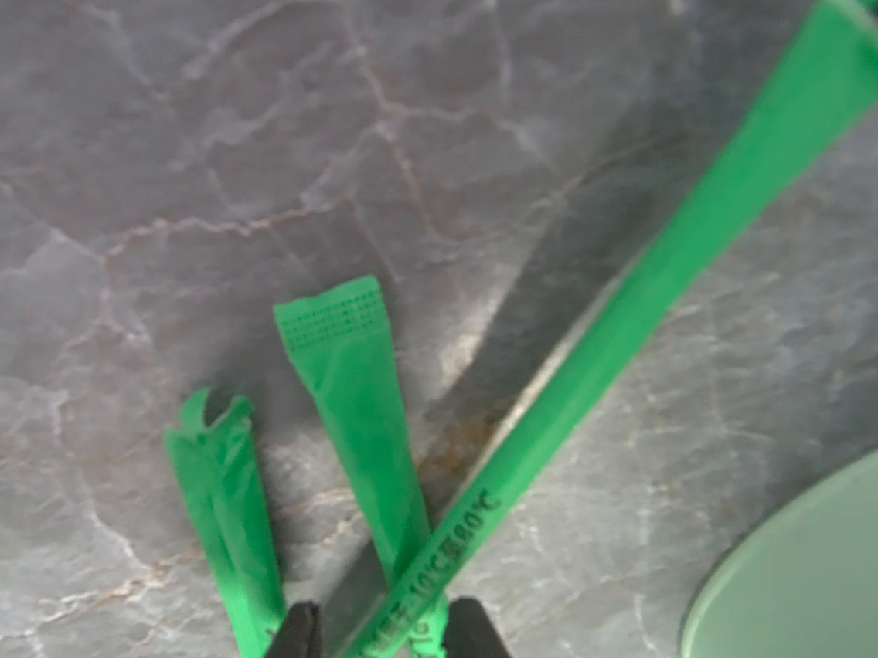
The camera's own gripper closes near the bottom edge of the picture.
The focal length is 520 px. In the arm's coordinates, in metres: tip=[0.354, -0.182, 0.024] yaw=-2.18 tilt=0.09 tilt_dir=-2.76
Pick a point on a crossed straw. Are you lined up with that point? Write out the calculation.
Crossed straw: at (629, 328)
Where the gripper would land: (375, 623)
Offset right in the picture ≈ 0.035 m
Offset up in the picture ≈ 0.056 m
Picture right, in the arm's axes = (cos(yaw), sin(yaw)) = (cos(-2.18), sin(-2.18)) = (-0.572, -0.820)
Picture up, in the arm's axes = (-sin(yaw), cos(yaw)) = (0.820, -0.572)
Move = offset right * picture right + offset up * picture up = 0.035 * (-0.572, -0.820) + 0.056 * (0.820, -0.572) = (0.026, -0.061) m
Goal = tip + move = (0.354, -0.182) + (0.026, -0.061) = (0.380, -0.243) m
Distance to move = sqrt(0.026^2 + (-0.061)^2) = 0.066 m
Lined up (within 0.02 m)? 0.066 >= 0.02, so no
